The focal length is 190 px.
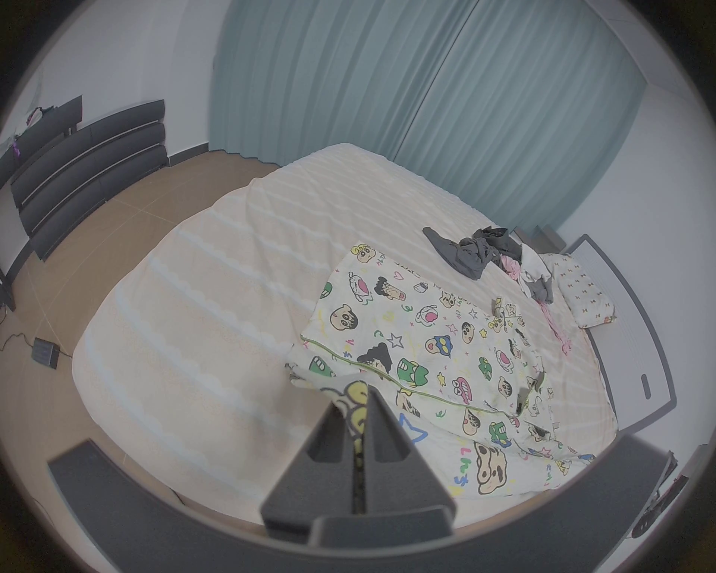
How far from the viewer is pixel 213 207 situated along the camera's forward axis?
0.328 meters

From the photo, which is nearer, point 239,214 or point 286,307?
point 286,307

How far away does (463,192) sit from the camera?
1343 mm

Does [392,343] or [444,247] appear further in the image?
[444,247]

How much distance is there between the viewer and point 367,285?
0.338 meters

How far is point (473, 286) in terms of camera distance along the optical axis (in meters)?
0.475

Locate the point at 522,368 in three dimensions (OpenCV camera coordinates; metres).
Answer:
(0.380, 0.189, 0.339)

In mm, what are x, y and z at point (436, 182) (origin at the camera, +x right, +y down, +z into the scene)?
(616, -806, 1334)

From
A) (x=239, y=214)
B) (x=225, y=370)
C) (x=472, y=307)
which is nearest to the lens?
(x=225, y=370)

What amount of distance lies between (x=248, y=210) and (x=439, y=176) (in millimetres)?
1448

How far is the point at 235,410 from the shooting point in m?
0.158

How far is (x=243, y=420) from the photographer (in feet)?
0.509

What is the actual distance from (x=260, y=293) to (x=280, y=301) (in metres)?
0.031

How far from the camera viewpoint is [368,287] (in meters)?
0.335

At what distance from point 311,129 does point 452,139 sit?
1.044 meters

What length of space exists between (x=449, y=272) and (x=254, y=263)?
44.8 cm

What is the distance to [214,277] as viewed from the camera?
24.3 centimetres

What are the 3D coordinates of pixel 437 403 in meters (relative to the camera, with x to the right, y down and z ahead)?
(0.109, 0.158, 0.226)

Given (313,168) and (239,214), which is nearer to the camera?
(239,214)

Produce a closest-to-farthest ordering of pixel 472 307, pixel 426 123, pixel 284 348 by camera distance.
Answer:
pixel 284 348 → pixel 472 307 → pixel 426 123

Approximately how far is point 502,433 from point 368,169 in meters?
0.957

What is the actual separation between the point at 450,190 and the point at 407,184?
30.87 inches

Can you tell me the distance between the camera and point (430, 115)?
991 millimetres
